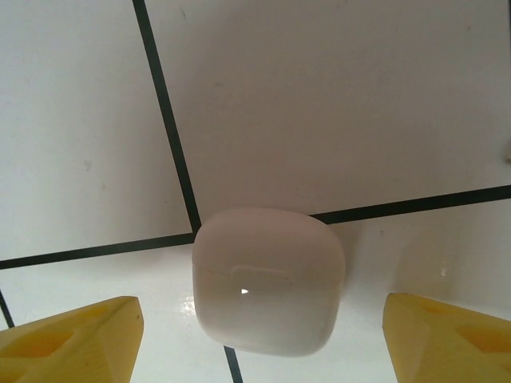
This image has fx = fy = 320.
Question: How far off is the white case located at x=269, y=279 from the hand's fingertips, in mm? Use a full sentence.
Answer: Distance from the claw tips to the white case located at x=269, y=279 is estimated at 11 mm.

